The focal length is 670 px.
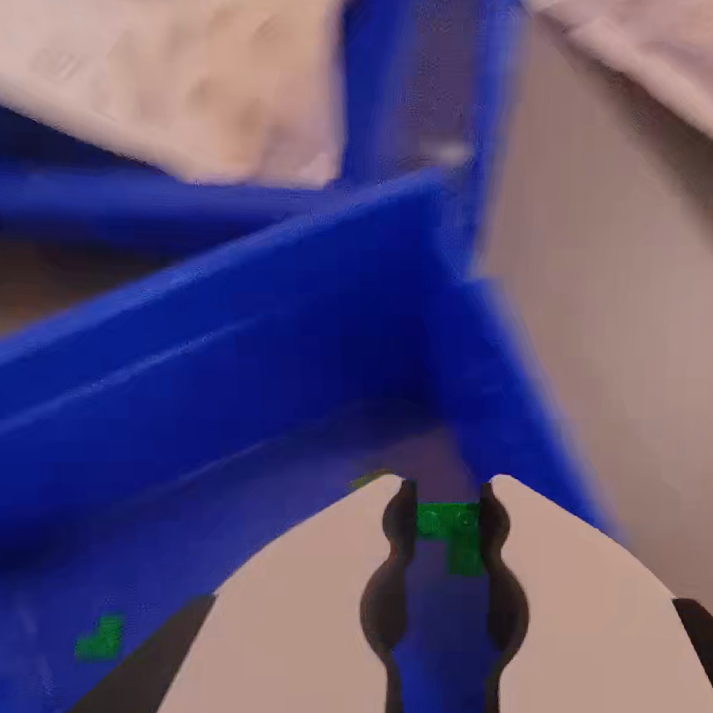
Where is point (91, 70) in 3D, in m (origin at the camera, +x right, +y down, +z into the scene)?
(-0.084, -0.088, 0.275)

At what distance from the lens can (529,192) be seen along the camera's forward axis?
308 mm

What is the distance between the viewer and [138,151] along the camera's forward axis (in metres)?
0.28

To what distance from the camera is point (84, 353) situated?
204mm

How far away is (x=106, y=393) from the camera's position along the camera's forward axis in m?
0.22

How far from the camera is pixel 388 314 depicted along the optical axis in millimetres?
238

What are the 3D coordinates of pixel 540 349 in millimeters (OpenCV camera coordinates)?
(78, 0, 280)

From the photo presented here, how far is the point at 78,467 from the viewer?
24.7 cm

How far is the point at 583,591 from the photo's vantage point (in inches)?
3.41

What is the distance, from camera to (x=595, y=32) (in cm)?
32.2

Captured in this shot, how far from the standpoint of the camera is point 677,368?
0.27 m
